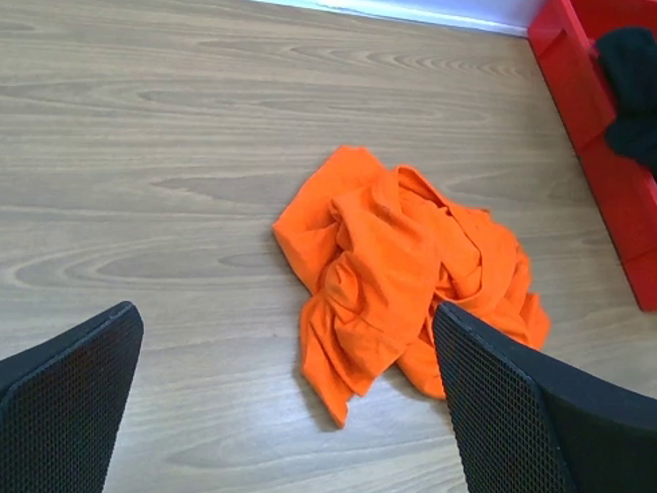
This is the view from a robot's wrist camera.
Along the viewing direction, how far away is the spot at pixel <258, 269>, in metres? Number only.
0.443
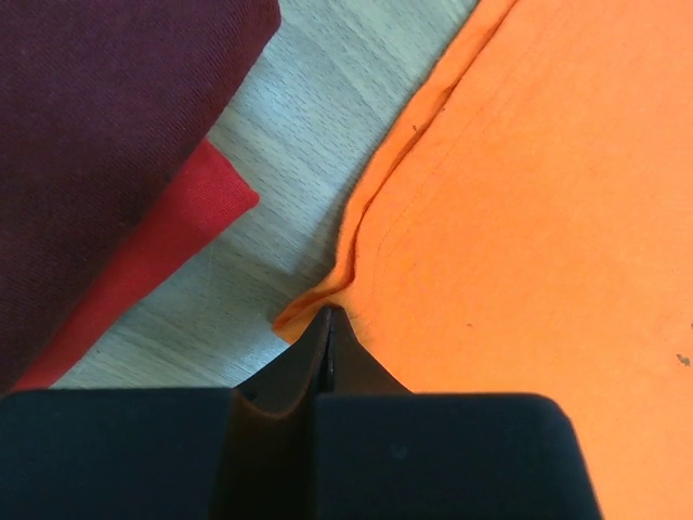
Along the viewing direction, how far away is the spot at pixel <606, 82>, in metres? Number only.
0.178
